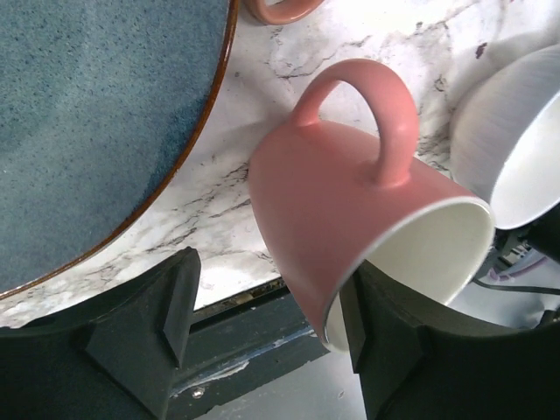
**Question:** Is the white bowl at (506, 120) closer to the image's left edge than to its right edge?
a. yes
b. no
**Answer:** b

**Question:** Viewed in portrait after an anticlockwise quarter-turn, does the white bowl at (506, 120) lie toward the top or bottom?
a. top
b. bottom
**Answer:** a

